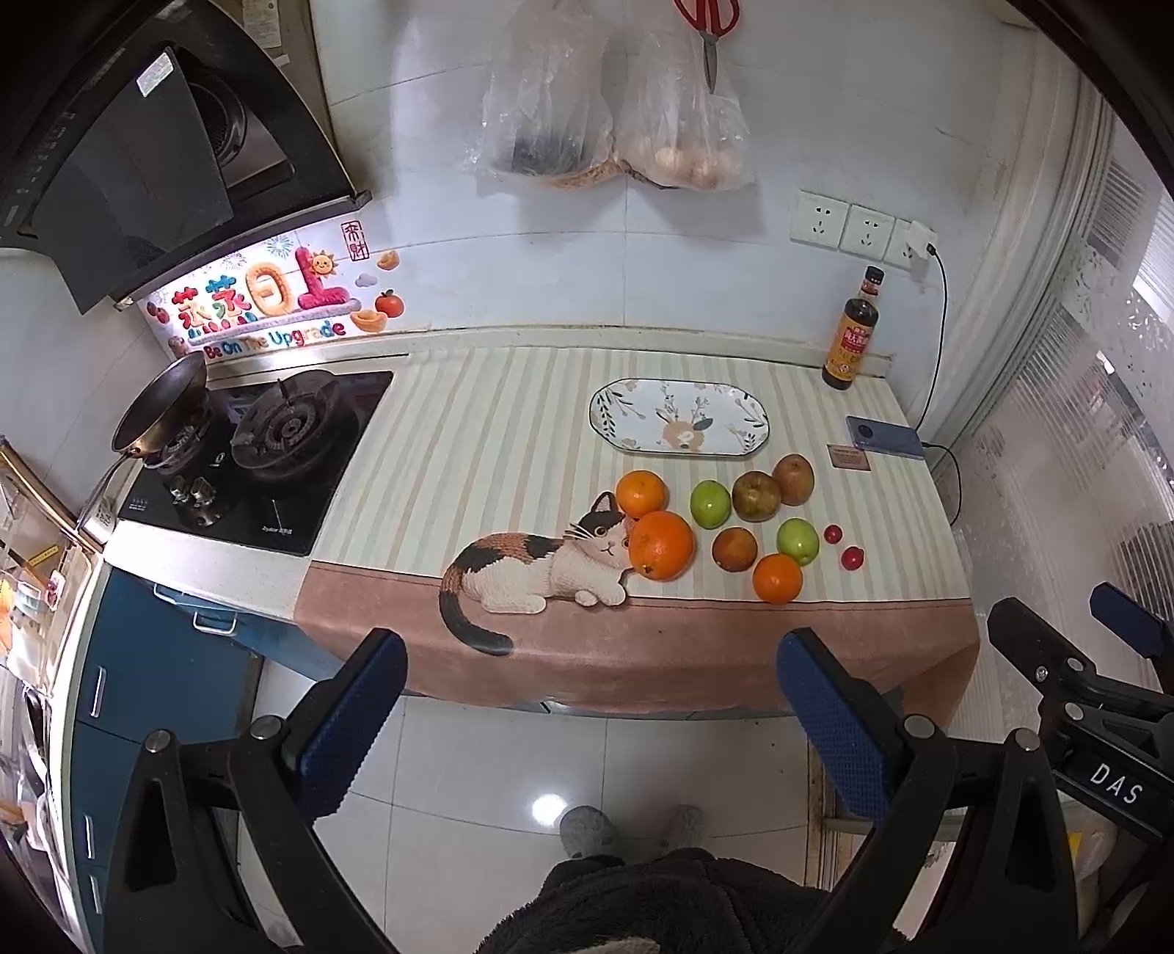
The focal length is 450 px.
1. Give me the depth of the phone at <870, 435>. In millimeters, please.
660 millimeters
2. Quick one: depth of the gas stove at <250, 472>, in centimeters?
65.5 centimeters
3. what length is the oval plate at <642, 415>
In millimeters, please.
280 millimeters
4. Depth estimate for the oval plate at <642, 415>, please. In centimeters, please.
68.6 centimeters
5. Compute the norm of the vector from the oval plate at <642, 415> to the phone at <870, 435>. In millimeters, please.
401 millimeters
